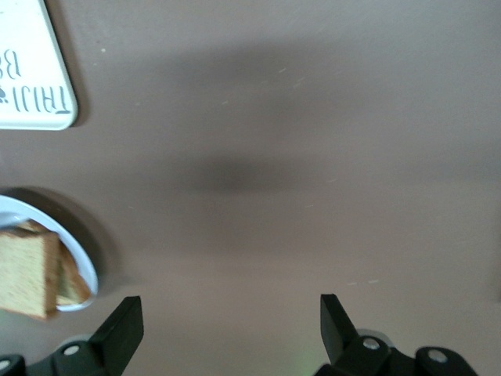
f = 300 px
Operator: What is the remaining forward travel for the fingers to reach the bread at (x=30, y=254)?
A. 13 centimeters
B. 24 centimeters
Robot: B
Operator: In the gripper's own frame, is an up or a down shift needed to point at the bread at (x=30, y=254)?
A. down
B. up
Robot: A
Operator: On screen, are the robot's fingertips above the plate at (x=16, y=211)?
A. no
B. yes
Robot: A
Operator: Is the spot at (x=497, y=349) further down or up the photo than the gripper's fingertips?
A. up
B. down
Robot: B
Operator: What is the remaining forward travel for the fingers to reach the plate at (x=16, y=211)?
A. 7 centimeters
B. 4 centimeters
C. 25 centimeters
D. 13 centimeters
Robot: C
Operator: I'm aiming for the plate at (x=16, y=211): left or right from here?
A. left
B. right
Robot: A
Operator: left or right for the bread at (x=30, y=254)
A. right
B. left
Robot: B
